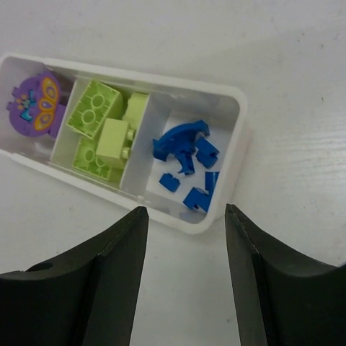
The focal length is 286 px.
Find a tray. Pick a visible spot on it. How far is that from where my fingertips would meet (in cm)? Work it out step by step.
Where the fingertips would meet: at (185, 211), depth ~ 14.9 cm
Tray: at (241, 115), depth ~ 17.7 cm
Ahead = object depth - fingertip depth = 17.7 - 14.9 = 2.8 cm
Right of the fingertips ~ 3.4 cm
Down from the fingertips ~ -5.6 cm
Distance = sqrt(ahead**2 + right**2 + down**2) = sqrt(2.8**2 + 3.4**2 + (-5.6)**2) = 7.1 cm
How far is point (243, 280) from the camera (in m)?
0.094
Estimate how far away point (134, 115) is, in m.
0.240
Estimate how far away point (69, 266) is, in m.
0.074
